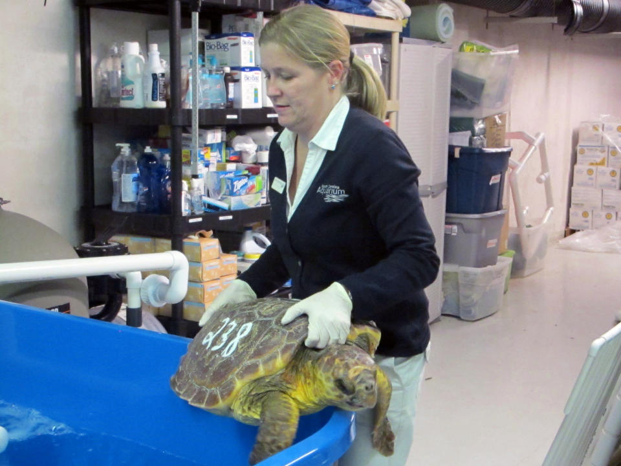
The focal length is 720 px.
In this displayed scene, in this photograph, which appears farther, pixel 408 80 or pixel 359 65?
pixel 408 80

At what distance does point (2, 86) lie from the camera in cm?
264

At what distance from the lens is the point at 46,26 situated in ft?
9.05

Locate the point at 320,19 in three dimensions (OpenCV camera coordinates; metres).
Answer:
(0.02, -0.39, 1.34)

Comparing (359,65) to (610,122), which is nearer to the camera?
(359,65)

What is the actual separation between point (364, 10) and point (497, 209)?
5.38 ft

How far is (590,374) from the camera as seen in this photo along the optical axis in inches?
53.4

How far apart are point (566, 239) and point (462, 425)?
432 cm

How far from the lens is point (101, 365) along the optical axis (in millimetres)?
1456

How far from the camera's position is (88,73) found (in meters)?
2.87

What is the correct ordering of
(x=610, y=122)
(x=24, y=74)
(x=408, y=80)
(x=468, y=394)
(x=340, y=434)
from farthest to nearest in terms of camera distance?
1. (x=610, y=122)
2. (x=408, y=80)
3. (x=468, y=394)
4. (x=24, y=74)
5. (x=340, y=434)

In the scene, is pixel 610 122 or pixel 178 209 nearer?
pixel 178 209

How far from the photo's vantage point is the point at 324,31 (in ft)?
4.33

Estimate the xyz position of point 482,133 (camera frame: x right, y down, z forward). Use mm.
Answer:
(1096, -634, 4617)

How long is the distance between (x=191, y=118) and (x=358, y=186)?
142 centimetres

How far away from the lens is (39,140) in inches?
110

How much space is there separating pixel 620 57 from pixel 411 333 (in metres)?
7.52

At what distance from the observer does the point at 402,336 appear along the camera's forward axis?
1396 mm

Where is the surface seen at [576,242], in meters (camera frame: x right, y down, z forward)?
(2.43, 0.09, 6.62)

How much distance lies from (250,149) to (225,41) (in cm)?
45

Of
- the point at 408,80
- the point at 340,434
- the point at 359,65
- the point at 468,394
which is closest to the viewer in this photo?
the point at 340,434

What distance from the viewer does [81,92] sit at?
292 centimetres

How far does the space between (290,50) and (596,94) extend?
7052 millimetres
